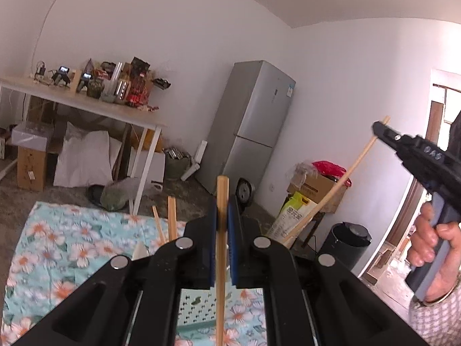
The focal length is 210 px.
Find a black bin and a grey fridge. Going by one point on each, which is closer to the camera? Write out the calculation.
Black bin: pixel (338, 240), depth: about 119.2 cm
Grey fridge: pixel (256, 99), depth: about 208.9 cm
Depths: 119.2 < 208.9
Closer: black bin
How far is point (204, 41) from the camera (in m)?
2.230
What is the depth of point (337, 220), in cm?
159.2
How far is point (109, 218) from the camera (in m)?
0.458
